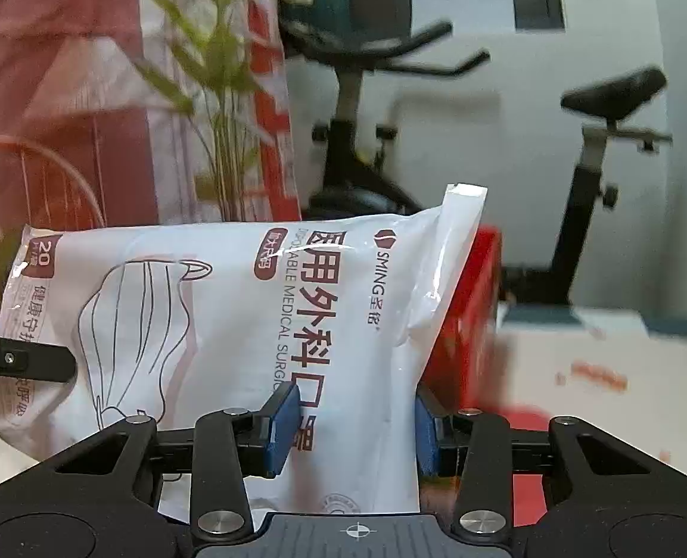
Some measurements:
the plant at (x=219, y=109) distance from lens = 773 mm
closest to lens, the exercise bike at (x=583, y=157) or the spot at pixel (x=49, y=306) = The spot at pixel (x=49, y=306)
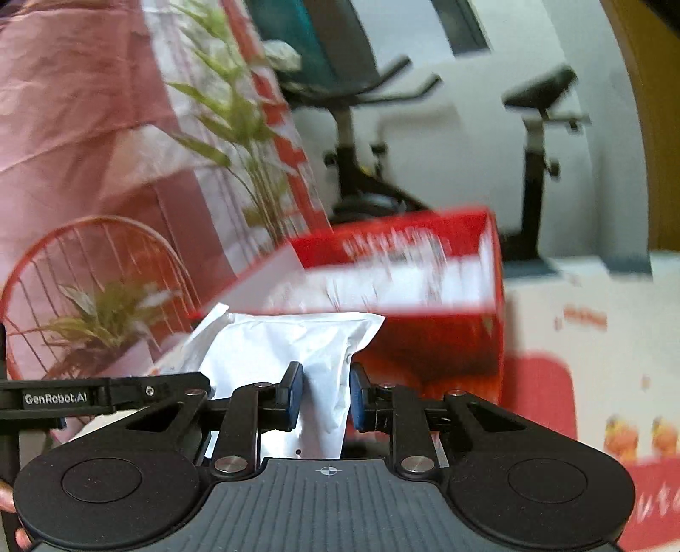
the spot at pixel (x=335, y=193) distance from lens = 1016 mm
closest to lens, the plant-print hanging at (x=106, y=127) or the box at (x=446, y=339) = The box
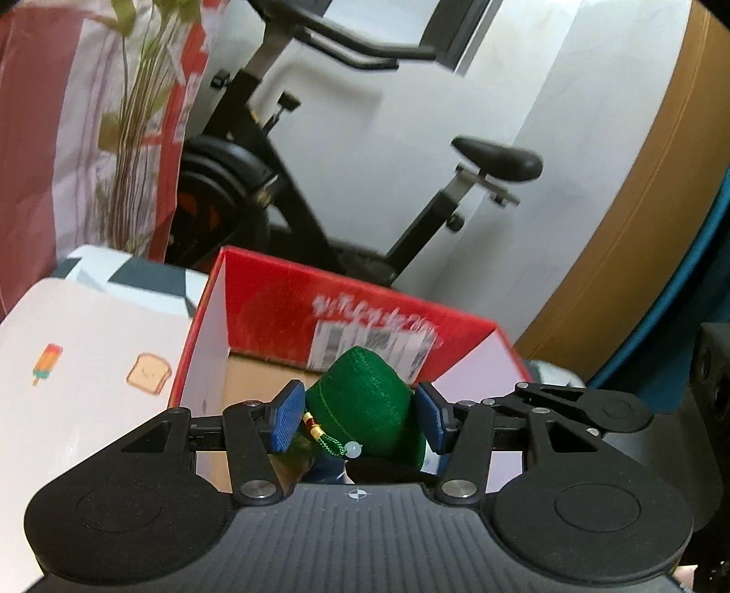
the spot at pixel (x=450, y=25) distance from lens = 841 mm
closest to lens, the exercise bike at (x=290, y=199) or the white worktop at (x=91, y=365) = The white worktop
